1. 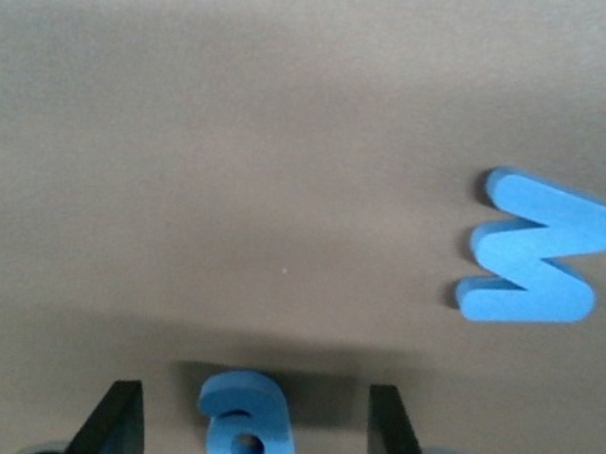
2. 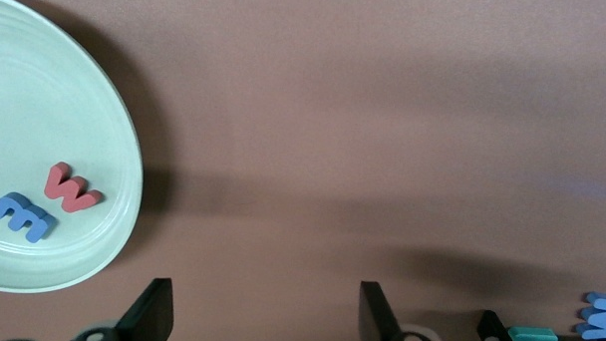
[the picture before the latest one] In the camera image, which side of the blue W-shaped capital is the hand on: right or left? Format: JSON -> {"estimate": "left"}
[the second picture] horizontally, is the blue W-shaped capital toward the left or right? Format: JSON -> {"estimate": "left"}
